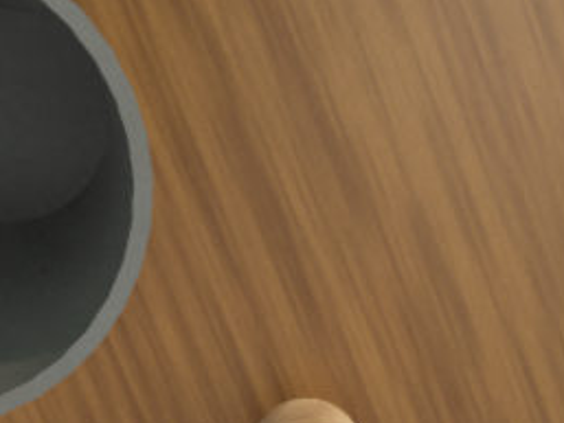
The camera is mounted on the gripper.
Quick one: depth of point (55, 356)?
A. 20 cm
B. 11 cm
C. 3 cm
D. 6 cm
A
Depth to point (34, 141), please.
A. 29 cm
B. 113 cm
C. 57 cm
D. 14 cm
A
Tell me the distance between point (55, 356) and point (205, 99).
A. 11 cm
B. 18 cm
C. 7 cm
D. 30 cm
A
